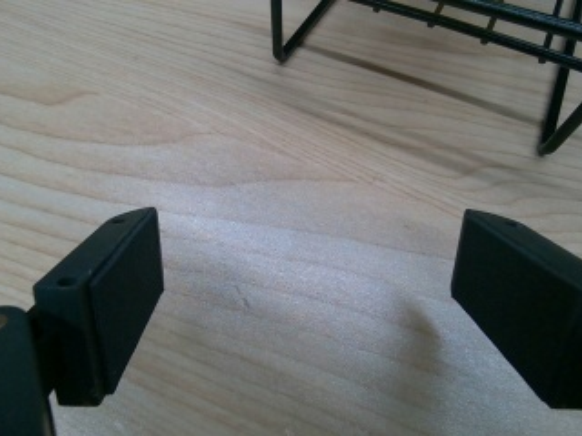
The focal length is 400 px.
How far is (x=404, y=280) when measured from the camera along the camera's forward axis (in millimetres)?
118

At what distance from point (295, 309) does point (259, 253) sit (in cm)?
2.1

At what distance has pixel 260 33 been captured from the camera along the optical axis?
17.7 cm

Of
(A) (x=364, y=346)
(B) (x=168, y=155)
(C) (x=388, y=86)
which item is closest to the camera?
(A) (x=364, y=346)

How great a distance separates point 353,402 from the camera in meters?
0.10

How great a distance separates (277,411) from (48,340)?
0.06 metres

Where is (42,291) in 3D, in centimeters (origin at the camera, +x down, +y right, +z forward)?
(1.2, -3.9, 6.1)

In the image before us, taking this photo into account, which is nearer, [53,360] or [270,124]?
[53,360]

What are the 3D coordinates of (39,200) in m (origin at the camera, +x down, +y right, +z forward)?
(-0.006, -0.085, 0.130)

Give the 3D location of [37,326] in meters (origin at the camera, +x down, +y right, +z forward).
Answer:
(0.018, -0.042, 0.063)

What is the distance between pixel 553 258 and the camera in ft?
0.24

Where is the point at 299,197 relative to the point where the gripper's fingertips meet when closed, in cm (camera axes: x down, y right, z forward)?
(-1.3, -0.2, 2.0)

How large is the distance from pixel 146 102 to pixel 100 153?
1.12 inches

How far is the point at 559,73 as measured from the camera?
6.49 inches

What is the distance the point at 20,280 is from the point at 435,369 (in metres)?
0.12

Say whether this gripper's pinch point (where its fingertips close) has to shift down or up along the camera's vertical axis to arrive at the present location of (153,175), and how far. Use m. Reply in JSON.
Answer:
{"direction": "up", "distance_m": 0.021}

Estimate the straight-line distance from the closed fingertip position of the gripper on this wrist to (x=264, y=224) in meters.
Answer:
0.02

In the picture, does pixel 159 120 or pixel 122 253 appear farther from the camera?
pixel 159 120

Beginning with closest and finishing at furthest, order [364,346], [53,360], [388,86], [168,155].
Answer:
[53,360] → [364,346] → [168,155] → [388,86]

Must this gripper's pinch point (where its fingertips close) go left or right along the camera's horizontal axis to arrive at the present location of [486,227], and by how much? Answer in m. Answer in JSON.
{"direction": "right", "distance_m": 0.037}

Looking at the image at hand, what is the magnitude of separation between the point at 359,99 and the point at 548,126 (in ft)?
0.23

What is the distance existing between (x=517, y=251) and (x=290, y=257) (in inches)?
2.45

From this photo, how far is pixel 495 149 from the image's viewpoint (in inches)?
5.71

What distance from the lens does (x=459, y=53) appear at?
172mm

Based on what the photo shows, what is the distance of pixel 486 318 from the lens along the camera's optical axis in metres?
0.09

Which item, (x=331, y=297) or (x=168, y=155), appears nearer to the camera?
(x=331, y=297)

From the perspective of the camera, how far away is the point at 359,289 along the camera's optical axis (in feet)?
0.38
